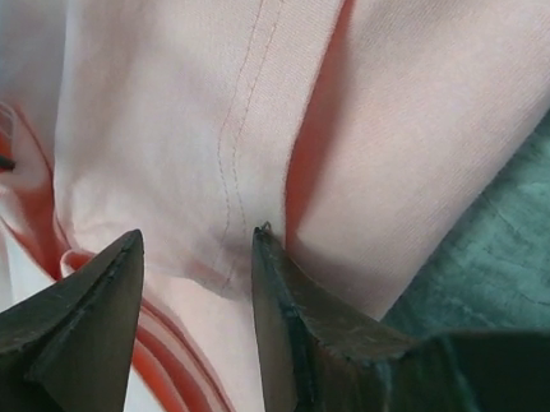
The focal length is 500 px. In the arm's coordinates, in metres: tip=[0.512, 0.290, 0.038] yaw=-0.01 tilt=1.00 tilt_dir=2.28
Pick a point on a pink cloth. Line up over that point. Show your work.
Pink cloth: pixel (315, 56)
Going straight down, the gripper lands at: (218, 236)
Error right in the picture ~ 0.034 m
Error up in the picture ~ 0.053 m
Picture right, in the arm's axes = (cos(yaw), sin(yaw)) = (cos(-0.01), sin(-0.01)) = (1.000, -0.010)
Picture up, in the arm's axes = (-sin(yaw), cos(yaw)) = (0.010, 1.000)
Move = error right * picture right + error up * picture up = 0.034 * (1.000, -0.010) + 0.053 * (0.010, 1.000) = (0.035, 0.053) m
Target = tip + move = (0.512, 0.290) + (0.035, 0.053) = (0.547, 0.343) m
Length of the move = sqrt(0.035**2 + 0.053**2) = 0.064 m
Lined up before moving (within 0.02 m)? 0.064 >= 0.02, so no
